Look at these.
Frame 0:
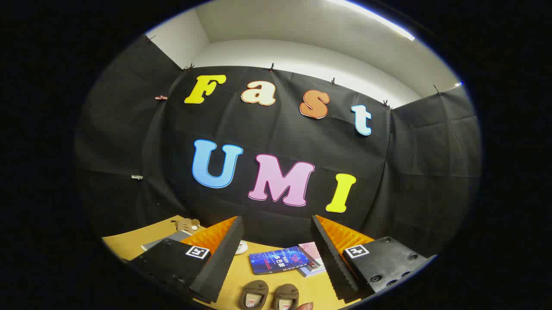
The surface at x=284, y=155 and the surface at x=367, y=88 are 1.20 metres apart.
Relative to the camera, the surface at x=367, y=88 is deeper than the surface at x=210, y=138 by 0.23 metres.
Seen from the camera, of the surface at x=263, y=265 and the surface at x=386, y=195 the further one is the surface at x=386, y=195.
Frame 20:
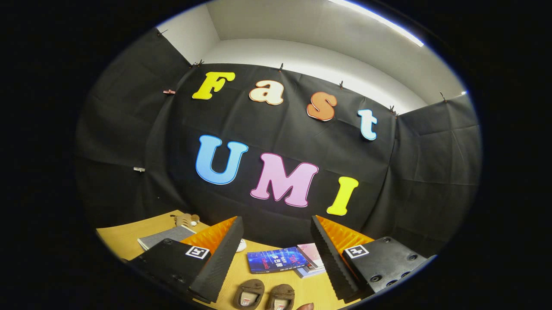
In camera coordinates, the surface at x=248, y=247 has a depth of 0.64 metres.
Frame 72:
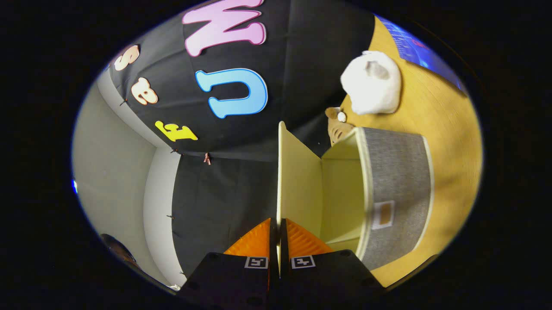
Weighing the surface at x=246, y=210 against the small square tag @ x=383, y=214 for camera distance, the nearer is the small square tag @ x=383, y=214.
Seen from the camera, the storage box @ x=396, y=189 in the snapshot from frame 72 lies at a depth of 0.12 metres.
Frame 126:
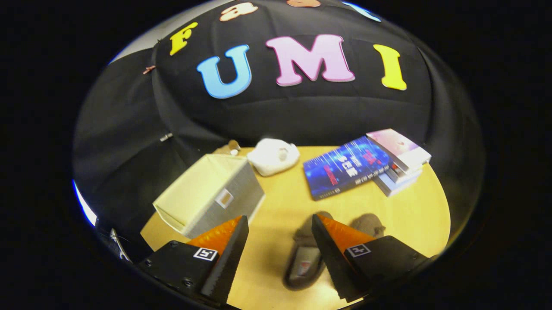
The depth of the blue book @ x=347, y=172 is 0.37 metres.
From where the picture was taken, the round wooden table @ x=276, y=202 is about 0.42 metres away.
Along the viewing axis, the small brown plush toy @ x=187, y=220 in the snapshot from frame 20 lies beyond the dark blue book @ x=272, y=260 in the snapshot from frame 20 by 0.14 metres.
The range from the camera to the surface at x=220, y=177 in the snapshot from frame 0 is 0.81 metres.
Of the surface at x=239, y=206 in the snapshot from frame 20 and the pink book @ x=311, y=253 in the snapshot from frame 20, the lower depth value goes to the pink book @ x=311, y=253 in the snapshot from frame 20.
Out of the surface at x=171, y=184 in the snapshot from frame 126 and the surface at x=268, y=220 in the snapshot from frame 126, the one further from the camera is the surface at x=171, y=184 in the snapshot from frame 126.
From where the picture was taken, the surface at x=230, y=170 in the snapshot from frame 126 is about 0.43 metres away.
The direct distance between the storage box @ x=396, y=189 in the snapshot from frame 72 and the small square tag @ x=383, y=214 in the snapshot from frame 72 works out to 0.04 metres.
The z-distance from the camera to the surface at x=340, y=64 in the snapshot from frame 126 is 0.44 metres.
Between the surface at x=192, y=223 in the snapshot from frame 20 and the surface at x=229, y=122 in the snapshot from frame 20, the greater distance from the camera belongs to the surface at x=229, y=122 in the snapshot from frame 20.
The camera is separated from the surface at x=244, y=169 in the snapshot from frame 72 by 1.13 metres.
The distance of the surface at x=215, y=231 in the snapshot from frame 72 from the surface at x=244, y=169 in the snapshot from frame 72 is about 0.66 metres.
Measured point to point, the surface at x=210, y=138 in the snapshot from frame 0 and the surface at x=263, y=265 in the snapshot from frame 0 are 0.88 metres apart.
